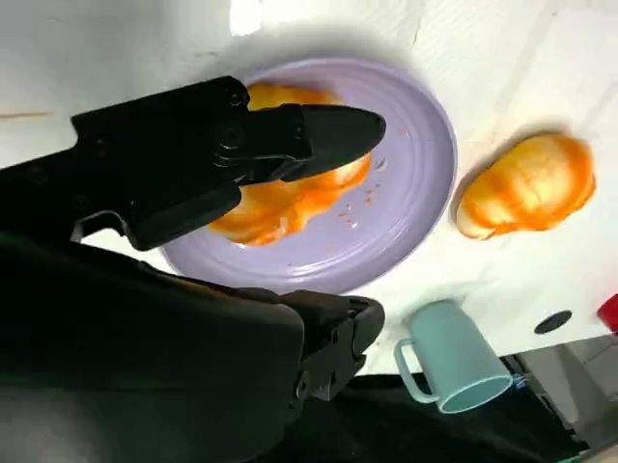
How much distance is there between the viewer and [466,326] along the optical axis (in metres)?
0.39

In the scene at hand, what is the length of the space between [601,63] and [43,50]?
1.071 ft

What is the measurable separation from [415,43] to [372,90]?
0.123 ft

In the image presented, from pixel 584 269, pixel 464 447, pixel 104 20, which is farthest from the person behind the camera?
pixel 464 447

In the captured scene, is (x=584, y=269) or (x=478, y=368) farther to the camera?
(x=584, y=269)

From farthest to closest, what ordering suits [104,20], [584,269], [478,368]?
1. [584,269]
2. [478,368]
3. [104,20]

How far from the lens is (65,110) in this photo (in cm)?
18.6

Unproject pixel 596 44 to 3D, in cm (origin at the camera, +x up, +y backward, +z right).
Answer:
(12.3, -24.0, 18.4)

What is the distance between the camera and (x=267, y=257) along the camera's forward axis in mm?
283

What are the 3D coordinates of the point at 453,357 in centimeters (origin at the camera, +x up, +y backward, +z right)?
(-12.0, -36.8, 14.0)

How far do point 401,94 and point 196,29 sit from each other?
110mm

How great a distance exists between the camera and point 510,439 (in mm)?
742

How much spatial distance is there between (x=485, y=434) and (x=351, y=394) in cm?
27.2

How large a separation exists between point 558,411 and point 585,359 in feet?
2.41

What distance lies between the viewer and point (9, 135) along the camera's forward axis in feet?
0.61

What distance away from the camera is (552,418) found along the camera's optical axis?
78.5 centimetres

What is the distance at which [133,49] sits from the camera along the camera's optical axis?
17.6 centimetres

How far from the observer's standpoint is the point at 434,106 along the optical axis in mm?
210

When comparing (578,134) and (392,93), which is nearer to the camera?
(392,93)

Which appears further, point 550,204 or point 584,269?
point 584,269

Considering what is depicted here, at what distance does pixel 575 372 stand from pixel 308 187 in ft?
5.26

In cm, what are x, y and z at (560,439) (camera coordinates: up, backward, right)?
(-41.2, -75.3, 50.4)

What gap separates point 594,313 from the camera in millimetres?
543
